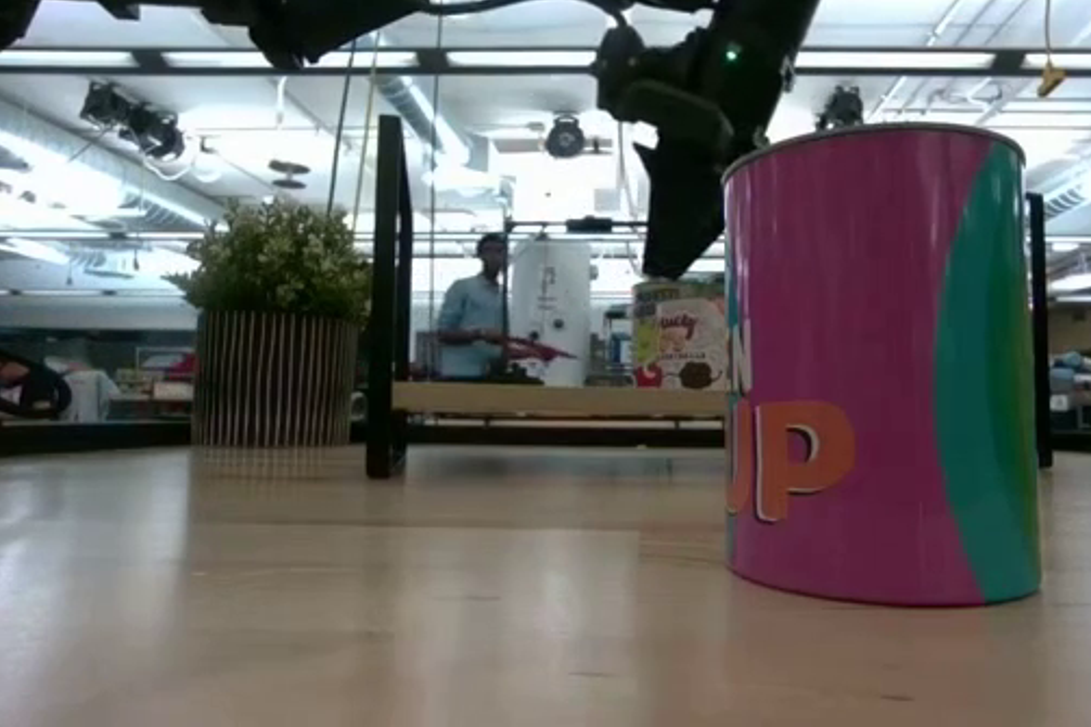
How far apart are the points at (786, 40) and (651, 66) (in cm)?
7.9
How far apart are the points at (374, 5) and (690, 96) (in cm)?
18.7
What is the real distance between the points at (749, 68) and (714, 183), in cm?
7.2
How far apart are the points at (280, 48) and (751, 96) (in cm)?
26.5
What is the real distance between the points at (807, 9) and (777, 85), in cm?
4.5
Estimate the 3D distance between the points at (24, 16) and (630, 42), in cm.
31.7
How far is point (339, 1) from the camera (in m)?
0.388
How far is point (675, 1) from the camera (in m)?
0.428
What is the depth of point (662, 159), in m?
0.396
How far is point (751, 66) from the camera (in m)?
0.407
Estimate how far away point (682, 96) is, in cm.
35.1
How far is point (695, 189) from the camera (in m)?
0.407
